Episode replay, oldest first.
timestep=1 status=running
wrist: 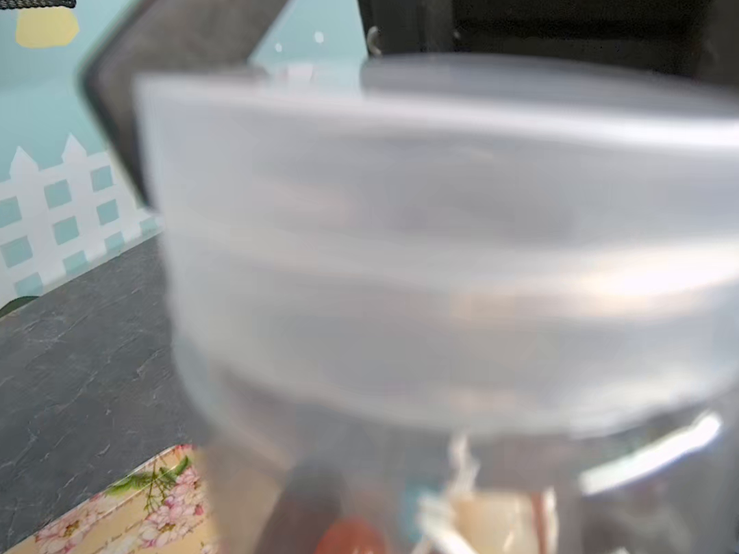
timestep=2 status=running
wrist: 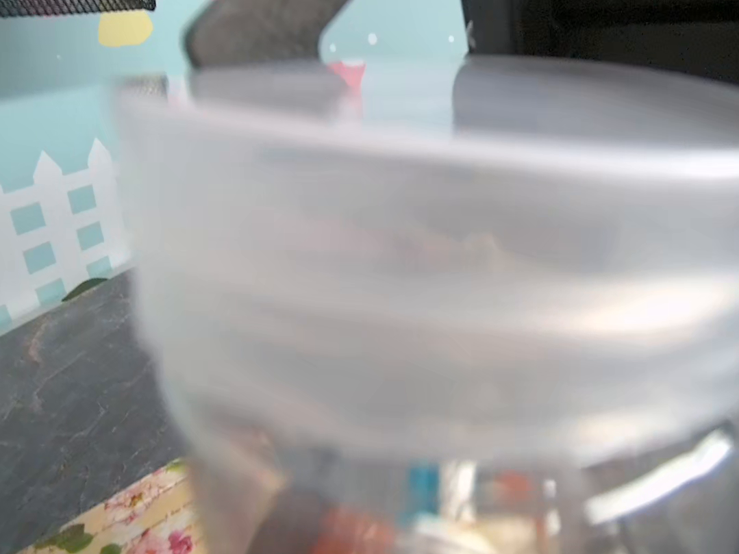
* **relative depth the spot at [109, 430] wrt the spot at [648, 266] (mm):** 453
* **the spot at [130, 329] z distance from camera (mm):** 609
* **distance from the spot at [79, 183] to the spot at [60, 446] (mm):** 314
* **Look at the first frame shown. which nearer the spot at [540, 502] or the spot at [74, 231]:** spot at [540, 502]
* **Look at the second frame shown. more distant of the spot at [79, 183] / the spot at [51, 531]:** spot at [79, 183]
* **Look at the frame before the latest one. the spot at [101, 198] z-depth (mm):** 740
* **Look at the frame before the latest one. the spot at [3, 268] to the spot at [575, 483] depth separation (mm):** 592
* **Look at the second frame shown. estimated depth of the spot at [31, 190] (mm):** 608
